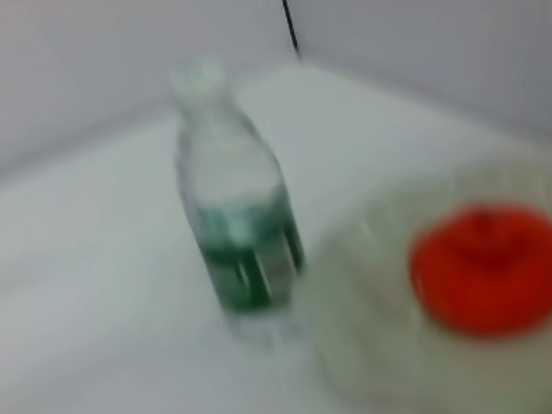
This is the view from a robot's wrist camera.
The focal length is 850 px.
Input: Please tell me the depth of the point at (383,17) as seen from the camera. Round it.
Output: 78 centimetres.
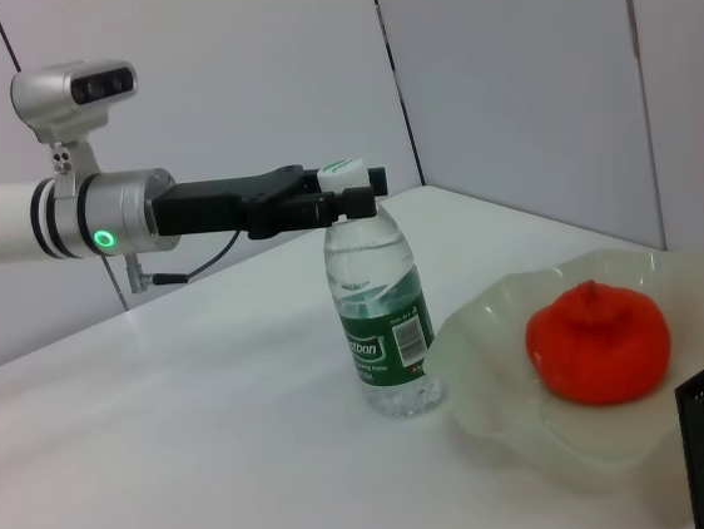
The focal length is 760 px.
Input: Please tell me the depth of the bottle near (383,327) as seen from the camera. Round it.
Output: 50 centimetres.
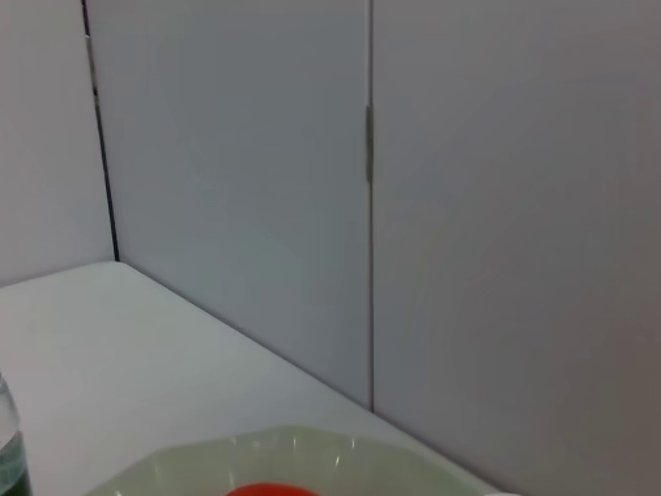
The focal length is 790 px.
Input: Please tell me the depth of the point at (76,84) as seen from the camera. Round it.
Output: 76 centimetres.
